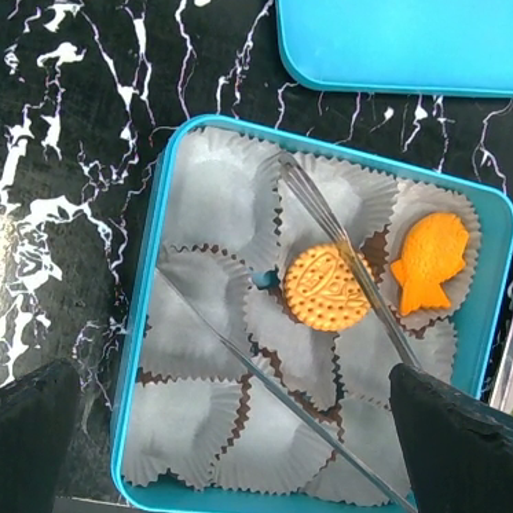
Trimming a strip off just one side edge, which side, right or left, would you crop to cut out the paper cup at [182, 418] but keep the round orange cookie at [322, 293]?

left

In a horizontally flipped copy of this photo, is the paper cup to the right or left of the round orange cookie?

right

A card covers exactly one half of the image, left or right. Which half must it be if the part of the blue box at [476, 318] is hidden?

right

